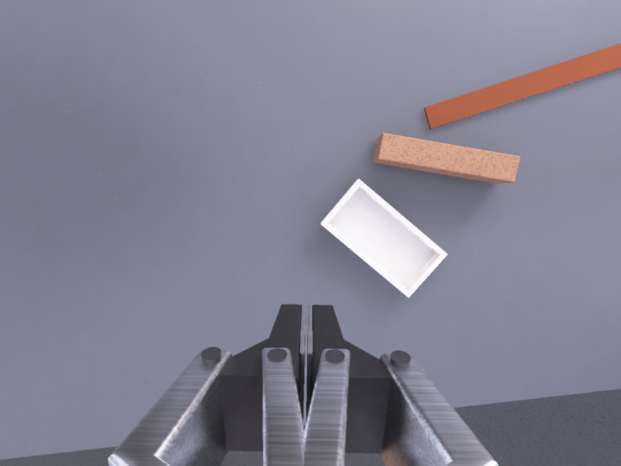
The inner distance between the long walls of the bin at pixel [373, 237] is 43 mm.
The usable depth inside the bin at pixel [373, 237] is 13 mm.
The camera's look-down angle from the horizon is 84 deg.
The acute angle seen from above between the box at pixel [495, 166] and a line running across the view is 10 deg.
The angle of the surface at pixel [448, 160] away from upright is 90 deg.
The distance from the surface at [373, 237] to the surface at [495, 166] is 117 mm.
